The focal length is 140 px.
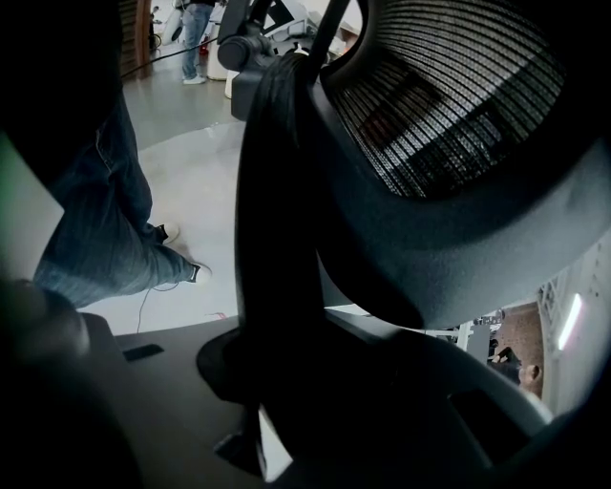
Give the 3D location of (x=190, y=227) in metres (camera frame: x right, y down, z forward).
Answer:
(-0.798, -0.081, 0.870)

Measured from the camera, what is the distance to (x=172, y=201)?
0.85 metres

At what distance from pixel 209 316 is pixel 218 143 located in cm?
137.5

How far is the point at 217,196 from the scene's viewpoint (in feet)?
3.33

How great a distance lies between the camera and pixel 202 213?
3.061ft

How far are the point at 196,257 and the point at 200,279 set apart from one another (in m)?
0.16

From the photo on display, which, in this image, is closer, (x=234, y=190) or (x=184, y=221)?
(x=184, y=221)

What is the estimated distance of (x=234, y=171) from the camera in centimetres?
113.3

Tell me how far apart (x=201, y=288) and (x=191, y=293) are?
0.255ft

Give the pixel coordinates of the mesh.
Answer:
(459, 104)

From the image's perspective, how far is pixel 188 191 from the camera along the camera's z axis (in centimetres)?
92.5

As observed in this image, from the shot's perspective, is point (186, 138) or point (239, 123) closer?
point (186, 138)

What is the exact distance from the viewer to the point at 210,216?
952 millimetres

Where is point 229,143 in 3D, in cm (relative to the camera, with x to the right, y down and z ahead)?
(-68.3, -88.6, 111.4)

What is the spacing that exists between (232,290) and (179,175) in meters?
1.03

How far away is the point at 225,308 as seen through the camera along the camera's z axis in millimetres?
823

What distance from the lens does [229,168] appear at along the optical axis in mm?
1120

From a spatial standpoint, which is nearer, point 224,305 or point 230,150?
point 224,305
